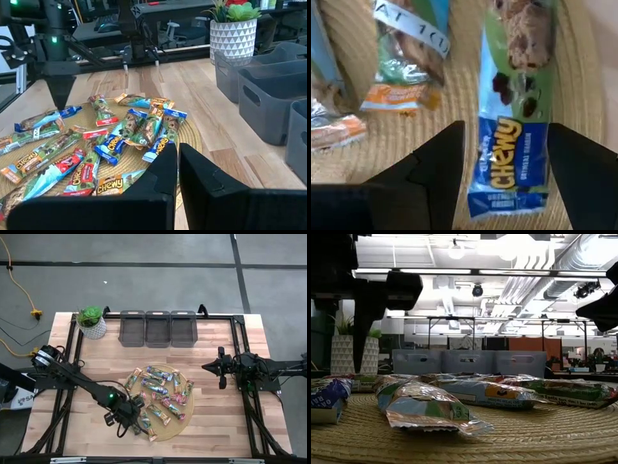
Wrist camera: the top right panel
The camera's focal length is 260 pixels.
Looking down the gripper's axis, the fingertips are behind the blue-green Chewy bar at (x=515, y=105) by 0.5 inches.
